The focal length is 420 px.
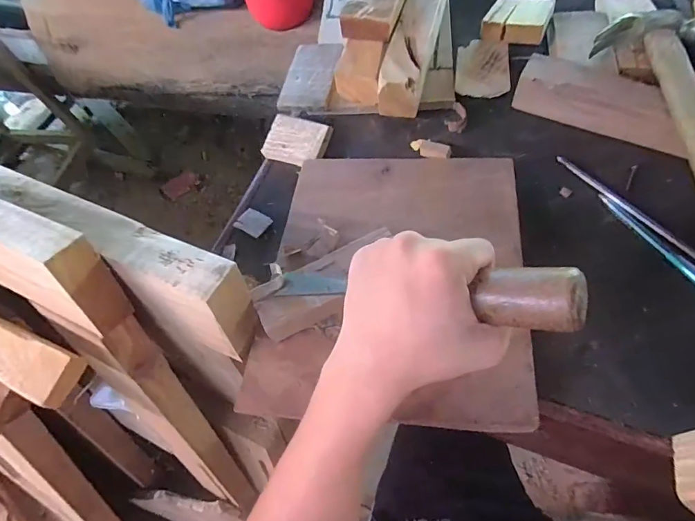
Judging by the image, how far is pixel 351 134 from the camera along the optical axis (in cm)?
48.6

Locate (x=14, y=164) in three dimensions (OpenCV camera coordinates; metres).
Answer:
(-1.297, -0.373, 1.619)

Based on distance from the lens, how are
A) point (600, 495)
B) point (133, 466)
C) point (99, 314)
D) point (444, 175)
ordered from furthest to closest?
point (600, 495), point (133, 466), point (444, 175), point (99, 314)

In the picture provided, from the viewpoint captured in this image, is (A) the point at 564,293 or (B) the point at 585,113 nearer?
(A) the point at 564,293

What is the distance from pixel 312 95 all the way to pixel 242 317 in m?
0.295

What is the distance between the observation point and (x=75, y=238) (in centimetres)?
29.9

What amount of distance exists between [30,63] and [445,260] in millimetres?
1551

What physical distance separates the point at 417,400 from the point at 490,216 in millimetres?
177

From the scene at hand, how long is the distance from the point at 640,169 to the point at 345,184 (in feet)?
0.947

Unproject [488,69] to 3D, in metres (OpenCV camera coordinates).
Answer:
(0.164, -0.222, 0.482)

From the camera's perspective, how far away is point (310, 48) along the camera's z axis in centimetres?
53.3

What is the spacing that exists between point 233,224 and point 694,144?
1.412 ft

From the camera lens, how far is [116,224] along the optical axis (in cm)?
33.1

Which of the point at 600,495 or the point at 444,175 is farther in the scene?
the point at 600,495

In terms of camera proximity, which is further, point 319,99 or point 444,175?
point 319,99

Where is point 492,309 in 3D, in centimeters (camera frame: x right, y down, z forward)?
(7.7, 2.6, 22.0)

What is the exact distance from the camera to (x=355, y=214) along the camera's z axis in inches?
16.04

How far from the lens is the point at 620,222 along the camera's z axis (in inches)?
15.43

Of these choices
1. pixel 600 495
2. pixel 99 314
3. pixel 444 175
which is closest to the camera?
pixel 99 314

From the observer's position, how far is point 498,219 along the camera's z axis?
378 mm

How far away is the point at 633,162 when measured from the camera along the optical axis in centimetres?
40.8

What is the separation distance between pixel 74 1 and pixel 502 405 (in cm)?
128.9

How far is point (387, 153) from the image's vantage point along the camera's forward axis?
47.0cm
